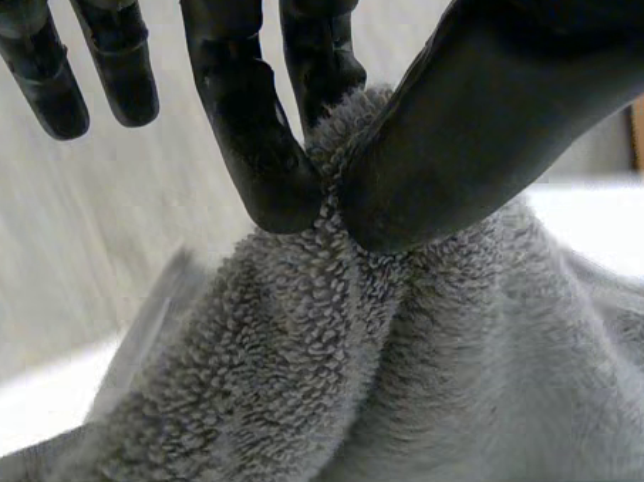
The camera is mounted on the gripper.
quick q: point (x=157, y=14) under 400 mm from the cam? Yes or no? no
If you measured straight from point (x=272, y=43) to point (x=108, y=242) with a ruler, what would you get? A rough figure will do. roughly 358 mm
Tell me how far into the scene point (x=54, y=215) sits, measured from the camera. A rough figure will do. It's roughly 630 mm from the lens.
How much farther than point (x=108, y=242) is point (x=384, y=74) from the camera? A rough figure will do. Just about 244 mm.
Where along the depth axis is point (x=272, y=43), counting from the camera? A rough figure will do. I'd say 794 mm.
